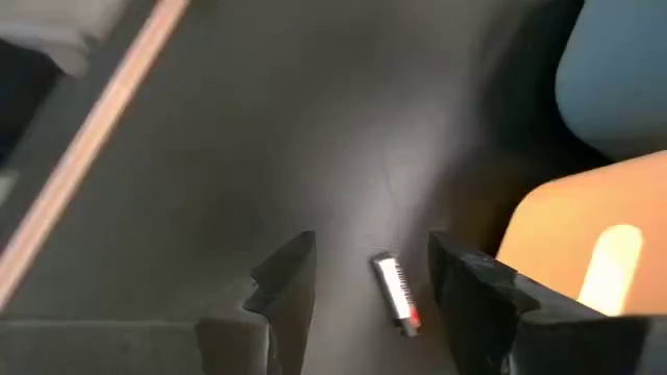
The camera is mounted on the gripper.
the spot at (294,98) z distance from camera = 0.213 metres
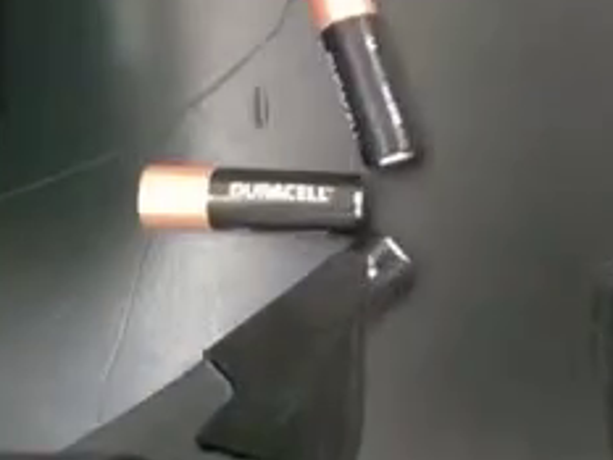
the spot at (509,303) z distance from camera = 0.190 metres
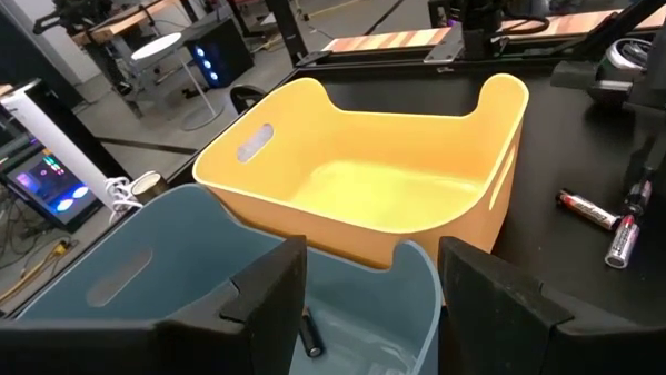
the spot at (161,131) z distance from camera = 3.581 metres
